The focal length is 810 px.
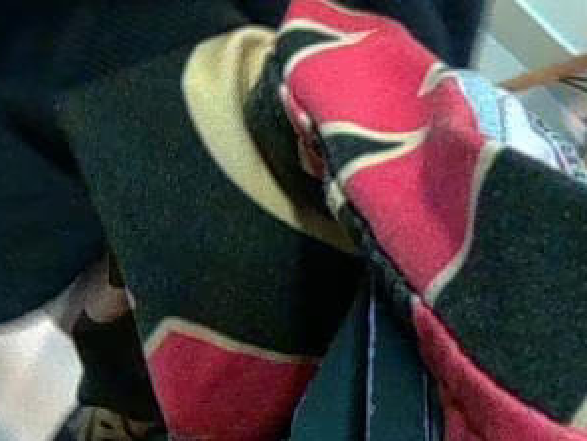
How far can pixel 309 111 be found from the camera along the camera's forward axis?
9.3 centimetres

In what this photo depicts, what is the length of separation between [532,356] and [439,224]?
1.7 centimetres

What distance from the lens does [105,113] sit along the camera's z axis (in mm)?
113

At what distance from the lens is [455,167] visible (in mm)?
76

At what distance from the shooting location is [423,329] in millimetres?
72

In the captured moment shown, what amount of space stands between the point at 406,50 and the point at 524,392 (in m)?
0.055

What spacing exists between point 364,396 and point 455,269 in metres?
0.014

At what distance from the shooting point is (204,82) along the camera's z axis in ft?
0.375

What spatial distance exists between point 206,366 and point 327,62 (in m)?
0.044

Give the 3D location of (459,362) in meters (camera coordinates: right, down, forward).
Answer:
(0.014, 0.012, 0.068)

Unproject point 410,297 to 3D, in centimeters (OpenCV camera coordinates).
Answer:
(1.1, 0.7, 7.4)

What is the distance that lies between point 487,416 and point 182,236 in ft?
0.181

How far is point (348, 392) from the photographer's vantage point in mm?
76

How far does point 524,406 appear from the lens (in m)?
0.062

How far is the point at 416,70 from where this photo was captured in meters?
0.100

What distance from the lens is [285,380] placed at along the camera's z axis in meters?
0.109

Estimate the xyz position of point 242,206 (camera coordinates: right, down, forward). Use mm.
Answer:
(-7, -2, 110)
